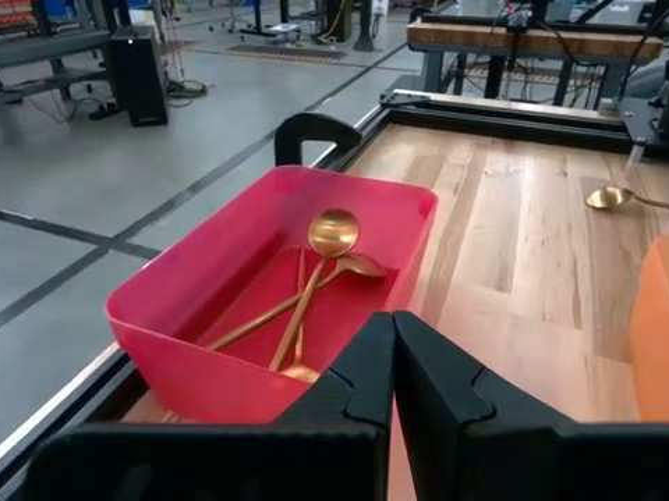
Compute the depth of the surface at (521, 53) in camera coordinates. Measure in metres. 1.45 metres
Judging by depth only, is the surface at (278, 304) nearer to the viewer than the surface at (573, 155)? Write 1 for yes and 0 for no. 1
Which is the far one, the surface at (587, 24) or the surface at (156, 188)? the surface at (156, 188)
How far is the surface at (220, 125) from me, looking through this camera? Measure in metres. 3.23 metres
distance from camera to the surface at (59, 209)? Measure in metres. 2.23 metres
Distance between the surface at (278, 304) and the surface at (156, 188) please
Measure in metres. 2.33 metres
